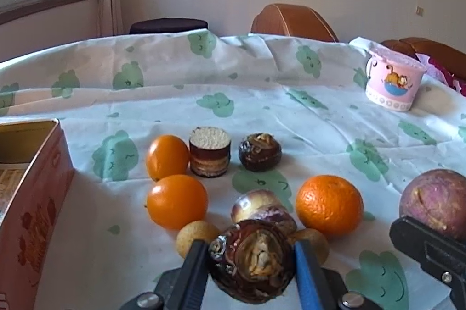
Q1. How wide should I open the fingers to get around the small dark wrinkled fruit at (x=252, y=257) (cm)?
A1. 3.4

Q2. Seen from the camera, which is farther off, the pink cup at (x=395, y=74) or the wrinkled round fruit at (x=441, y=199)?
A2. pink cup

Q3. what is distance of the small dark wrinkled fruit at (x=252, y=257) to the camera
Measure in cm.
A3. 10.4

